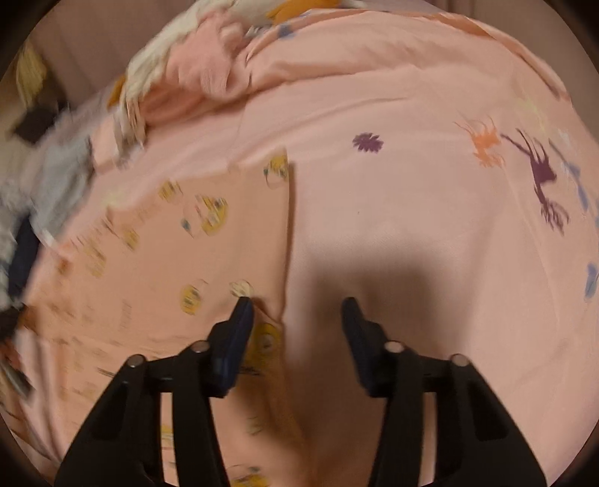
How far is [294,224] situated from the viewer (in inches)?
6.30

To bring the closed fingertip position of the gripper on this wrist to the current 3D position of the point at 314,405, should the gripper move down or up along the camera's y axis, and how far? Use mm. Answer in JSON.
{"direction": "down", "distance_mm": 54}

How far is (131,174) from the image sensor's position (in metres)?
0.27

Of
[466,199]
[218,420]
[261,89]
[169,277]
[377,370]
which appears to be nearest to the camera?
[377,370]

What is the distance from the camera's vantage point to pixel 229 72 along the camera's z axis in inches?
8.55

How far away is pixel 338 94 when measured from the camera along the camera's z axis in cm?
22.8

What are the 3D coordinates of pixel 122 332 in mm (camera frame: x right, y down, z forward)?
(-162, 80, 151)

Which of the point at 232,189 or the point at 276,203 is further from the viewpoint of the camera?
the point at 232,189

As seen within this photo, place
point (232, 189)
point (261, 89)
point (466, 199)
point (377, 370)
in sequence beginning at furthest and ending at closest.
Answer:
point (261, 89) → point (232, 189) → point (466, 199) → point (377, 370)

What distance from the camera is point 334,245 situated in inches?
5.77

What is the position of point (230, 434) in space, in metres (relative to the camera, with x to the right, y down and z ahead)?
(-0.041, 0.113, 0.096)

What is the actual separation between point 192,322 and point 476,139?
11.76 inches

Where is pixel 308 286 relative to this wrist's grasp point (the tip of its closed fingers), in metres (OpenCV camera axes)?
(0.004, -0.011, 0.009)

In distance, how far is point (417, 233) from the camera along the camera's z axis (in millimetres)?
137

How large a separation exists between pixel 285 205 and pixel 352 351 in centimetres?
11.0

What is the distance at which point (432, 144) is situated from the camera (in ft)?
0.55

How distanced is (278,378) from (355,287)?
69 millimetres

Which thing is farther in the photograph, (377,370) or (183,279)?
(183,279)

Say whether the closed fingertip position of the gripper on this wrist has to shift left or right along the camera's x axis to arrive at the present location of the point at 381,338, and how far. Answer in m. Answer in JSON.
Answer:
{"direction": "right", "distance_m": 0.031}

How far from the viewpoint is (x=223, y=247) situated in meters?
0.16

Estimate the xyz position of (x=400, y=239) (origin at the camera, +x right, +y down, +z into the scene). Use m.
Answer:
(0.065, -0.003, 0.138)

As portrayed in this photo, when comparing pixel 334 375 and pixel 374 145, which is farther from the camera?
pixel 374 145

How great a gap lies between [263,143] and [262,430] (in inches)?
9.17

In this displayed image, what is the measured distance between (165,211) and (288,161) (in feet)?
0.43

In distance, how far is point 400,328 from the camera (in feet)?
0.38

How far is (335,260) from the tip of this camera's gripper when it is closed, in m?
0.04

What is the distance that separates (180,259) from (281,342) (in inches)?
4.23
